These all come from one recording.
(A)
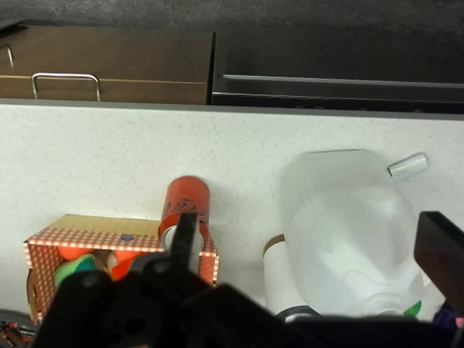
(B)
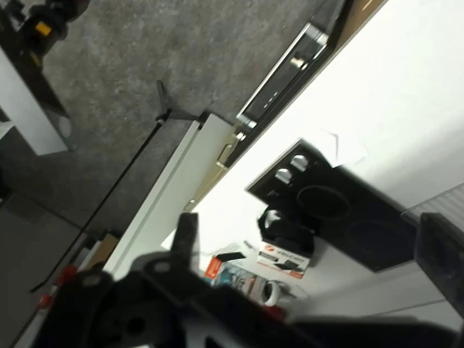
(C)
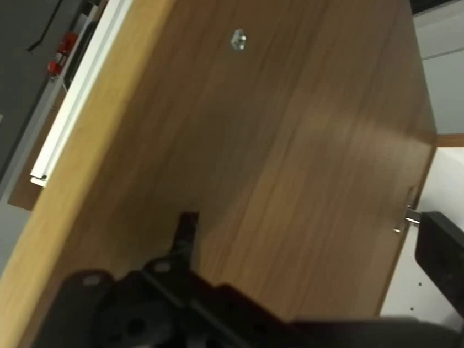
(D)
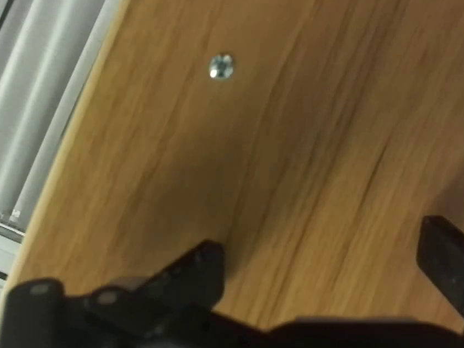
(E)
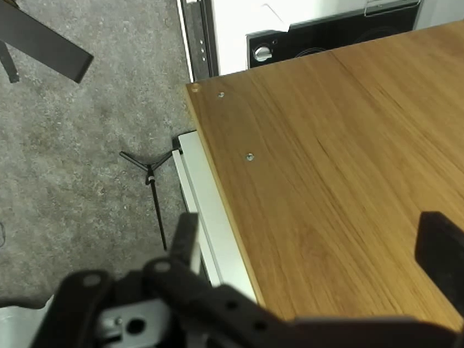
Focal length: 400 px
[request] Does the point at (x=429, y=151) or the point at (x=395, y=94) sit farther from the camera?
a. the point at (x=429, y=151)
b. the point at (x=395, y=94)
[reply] b.
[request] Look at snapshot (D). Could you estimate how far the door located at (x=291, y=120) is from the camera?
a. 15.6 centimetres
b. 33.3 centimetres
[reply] a.
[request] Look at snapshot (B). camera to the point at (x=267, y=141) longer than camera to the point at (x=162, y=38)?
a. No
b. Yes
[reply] a.
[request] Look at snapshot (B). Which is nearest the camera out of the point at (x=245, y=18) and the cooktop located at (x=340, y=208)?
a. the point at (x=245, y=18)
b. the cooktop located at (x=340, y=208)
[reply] b.
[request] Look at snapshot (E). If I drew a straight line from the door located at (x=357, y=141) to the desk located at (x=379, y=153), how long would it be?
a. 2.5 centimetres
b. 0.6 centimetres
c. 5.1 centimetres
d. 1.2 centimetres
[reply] a.
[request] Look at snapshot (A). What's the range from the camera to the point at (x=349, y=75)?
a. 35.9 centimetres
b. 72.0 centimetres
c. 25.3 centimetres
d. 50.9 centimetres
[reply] b.
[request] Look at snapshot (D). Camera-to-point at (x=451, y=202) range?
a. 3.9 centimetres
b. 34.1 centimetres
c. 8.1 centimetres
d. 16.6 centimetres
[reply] d.
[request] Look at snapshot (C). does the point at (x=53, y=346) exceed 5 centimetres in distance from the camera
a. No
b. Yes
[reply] b.
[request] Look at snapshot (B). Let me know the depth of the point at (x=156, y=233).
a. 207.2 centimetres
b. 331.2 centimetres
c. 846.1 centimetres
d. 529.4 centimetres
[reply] a.
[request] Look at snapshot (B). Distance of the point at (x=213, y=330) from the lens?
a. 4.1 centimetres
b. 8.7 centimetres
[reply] b.
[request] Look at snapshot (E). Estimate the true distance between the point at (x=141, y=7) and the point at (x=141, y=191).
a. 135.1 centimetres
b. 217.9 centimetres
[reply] a.
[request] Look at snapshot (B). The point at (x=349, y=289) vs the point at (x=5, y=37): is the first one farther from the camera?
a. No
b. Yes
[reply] b.
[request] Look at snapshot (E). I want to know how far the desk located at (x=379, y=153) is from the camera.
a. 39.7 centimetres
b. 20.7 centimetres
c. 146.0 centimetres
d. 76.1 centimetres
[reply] a.
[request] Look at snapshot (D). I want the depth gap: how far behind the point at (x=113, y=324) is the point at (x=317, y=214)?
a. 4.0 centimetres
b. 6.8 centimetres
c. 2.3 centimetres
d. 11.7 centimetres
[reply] b.
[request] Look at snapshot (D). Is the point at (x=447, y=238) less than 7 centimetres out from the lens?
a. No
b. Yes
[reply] a.
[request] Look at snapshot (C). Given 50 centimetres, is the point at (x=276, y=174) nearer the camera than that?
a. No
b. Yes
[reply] b.
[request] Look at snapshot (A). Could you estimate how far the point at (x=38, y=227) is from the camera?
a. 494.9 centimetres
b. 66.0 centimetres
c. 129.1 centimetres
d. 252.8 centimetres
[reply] b.
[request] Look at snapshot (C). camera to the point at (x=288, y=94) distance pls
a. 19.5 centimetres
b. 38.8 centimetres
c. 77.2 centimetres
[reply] a.
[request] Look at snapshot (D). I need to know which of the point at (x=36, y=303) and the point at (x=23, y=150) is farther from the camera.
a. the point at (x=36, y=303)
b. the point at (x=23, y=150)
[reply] b.
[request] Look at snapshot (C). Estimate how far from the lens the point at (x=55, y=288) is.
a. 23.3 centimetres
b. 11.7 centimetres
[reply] b.
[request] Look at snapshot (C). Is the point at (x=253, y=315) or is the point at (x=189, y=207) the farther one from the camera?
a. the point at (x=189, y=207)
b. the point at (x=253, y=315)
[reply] a.
